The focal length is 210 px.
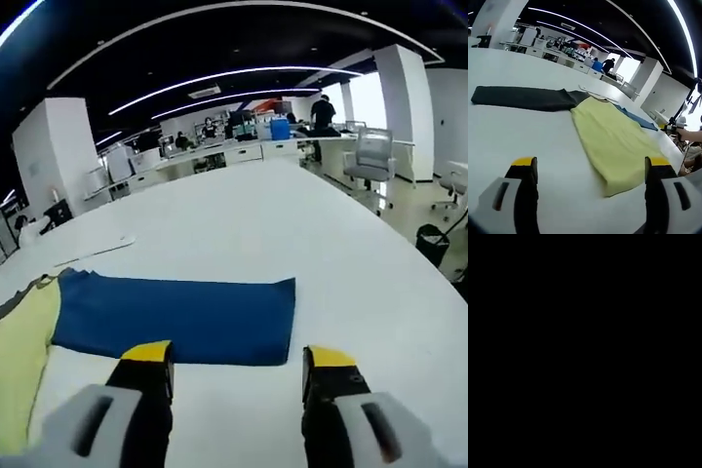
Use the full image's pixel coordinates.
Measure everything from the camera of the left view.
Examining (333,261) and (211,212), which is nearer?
(333,261)

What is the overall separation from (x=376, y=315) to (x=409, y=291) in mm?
56

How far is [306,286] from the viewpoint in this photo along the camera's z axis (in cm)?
19.9

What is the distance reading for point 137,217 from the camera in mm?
558

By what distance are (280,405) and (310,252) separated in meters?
0.18

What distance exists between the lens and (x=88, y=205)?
2.37m

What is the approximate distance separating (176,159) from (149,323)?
2.61 meters

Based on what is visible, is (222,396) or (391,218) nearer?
(222,396)

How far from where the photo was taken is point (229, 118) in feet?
16.34

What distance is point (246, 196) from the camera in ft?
1.61

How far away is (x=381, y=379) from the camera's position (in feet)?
0.30

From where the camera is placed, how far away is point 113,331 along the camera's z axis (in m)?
0.19

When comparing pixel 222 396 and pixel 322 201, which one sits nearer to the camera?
pixel 222 396

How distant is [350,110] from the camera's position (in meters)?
4.04

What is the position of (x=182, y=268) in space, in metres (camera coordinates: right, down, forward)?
(-0.071, 0.048, 0.277)

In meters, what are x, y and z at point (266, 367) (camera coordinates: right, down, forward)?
(0.025, 0.101, 0.132)

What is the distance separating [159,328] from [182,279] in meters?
0.08

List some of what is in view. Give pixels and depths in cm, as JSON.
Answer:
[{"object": "blue sleeve", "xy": [176, 318], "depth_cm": 19.4}]
